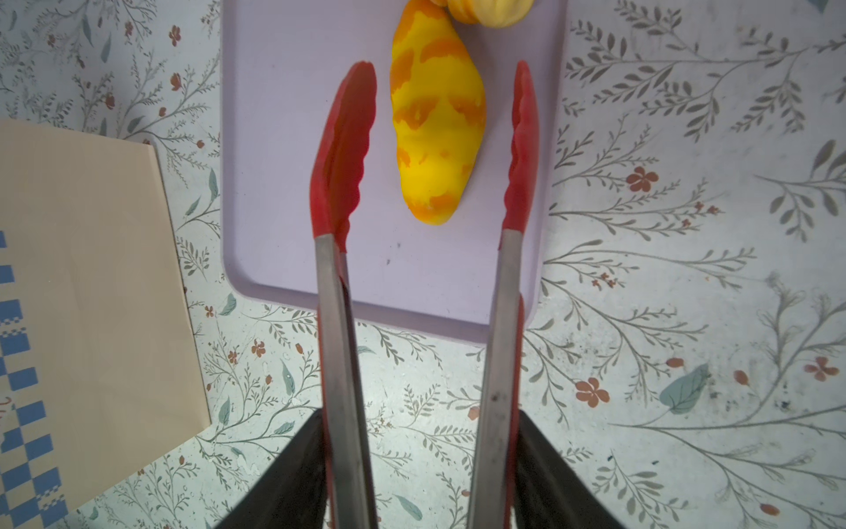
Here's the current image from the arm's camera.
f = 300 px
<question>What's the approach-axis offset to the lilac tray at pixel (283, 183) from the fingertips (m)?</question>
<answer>Around 0.191 m forward.</answer>
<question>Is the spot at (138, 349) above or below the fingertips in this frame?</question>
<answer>In the frame, the spot at (138, 349) is above the fingertips.</answer>
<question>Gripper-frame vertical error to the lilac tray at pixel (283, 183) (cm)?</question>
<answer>For the arm to point straight at the lilac tray at pixel (283, 183), its up/down shift in the gripper's own frame is 2.7 cm up.</answer>
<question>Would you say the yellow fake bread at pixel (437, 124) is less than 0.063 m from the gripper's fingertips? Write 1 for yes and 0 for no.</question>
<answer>0</answer>
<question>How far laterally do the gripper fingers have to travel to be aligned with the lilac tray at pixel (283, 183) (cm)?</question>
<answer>From here, 11.4 cm to the left.</answer>
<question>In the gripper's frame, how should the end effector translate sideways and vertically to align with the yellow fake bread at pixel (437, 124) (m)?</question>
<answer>Move the gripper 0.012 m to the right and 0.075 m up.</answer>
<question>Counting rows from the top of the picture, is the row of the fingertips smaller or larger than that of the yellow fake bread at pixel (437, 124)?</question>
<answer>The row number is larger for the fingertips.</answer>
